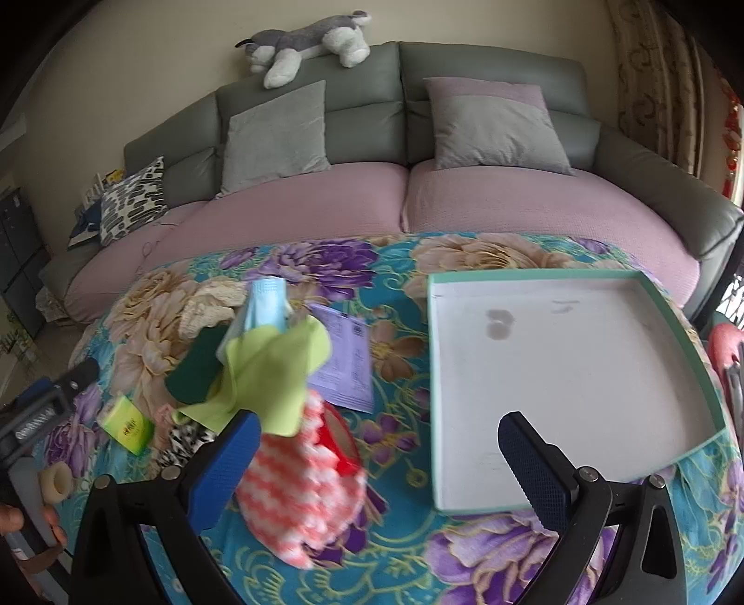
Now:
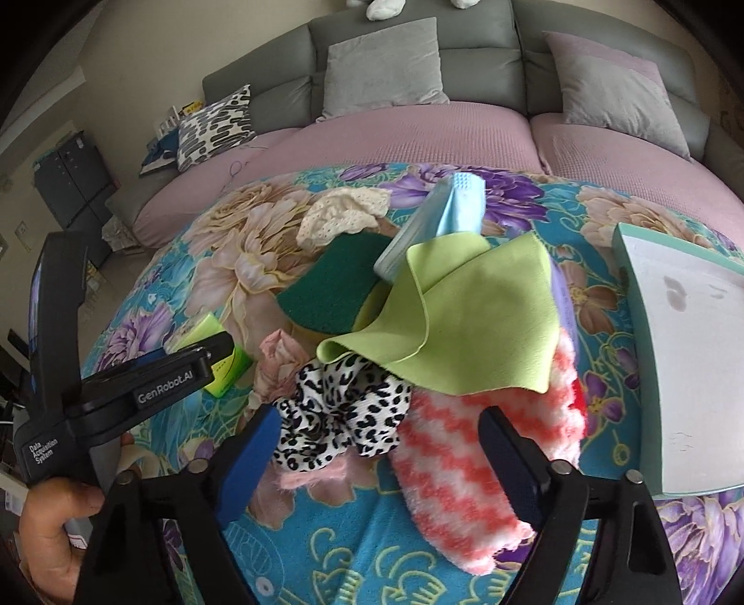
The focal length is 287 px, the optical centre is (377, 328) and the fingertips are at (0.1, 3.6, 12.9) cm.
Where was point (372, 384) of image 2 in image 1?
[199, 435]
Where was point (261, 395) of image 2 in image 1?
[158, 449]
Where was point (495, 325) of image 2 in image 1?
[267, 392]
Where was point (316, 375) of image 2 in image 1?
[178, 432]
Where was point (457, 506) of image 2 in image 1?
[266, 514]
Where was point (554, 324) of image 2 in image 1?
[301, 388]
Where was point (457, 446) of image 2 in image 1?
[265, 474]
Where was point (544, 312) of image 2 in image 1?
[295, 380]
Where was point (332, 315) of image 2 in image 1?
[194, 391]
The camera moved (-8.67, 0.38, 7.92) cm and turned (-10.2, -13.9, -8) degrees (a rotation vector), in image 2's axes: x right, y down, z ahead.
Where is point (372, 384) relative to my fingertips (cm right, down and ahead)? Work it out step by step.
Same point in image 1: (199, 435)
Lens distortion: too large to triangulate
Depth ≈ 12.8 cm
Right of the camera = (x − centre x) × depth ÷ focal length = (372 − 377) × 12.8 ÷ 287 = -0.2 cm
Down from the camera = (y − centre y) × depth ÷ focal length = (384 − 328) × 12.8 ÷ 287 = 2.5 cm
Offset = (right, down, depth) − fingertips = (-0.2, 2.5, 12.8) − (0.1, 3.6, 12.9) = (-0.3, -1.1, -0.1) cm
Between the fingers? maybe
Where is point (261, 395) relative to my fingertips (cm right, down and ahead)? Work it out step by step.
Same point in image 1: (158, 449)
Lens distortion: too large to triangulate
Depth ≈ 17.5 cm
Right of the camera ≈ -7.7 cm
Down from the camera ≈ 4.4 cm
Offset = (right, down, depth) − fingertips = (-7.7, 4.4, 17.5) − (0.1, 3.6, 12.9) = (-7.8, 0.8, 4.6) cm
Between the fingers? no
